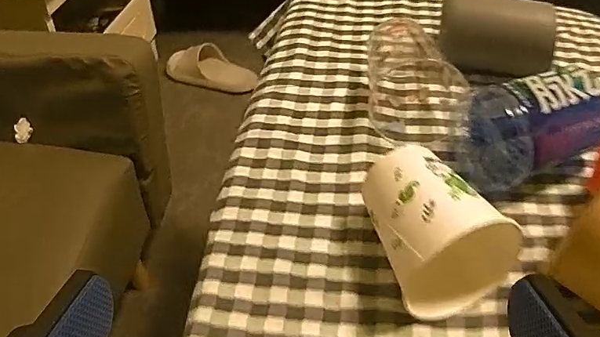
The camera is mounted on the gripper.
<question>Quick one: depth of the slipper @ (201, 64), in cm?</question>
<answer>129.5</answer>
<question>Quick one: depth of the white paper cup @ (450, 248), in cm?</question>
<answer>21.6</answer>
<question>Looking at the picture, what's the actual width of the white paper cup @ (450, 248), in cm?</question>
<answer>5.9</answer>
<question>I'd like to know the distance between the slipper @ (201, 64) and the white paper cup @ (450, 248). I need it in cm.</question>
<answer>116.6</answer>
